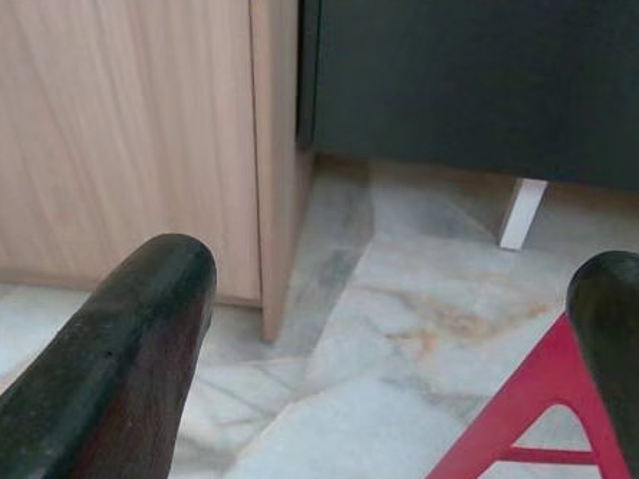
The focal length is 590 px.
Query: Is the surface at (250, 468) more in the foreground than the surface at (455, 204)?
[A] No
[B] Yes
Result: [B] Yes
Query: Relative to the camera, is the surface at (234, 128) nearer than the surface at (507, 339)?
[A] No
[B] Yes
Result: [B] Yes
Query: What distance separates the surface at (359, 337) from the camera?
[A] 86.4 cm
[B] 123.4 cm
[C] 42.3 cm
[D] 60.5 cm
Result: [A] 86.4 cm
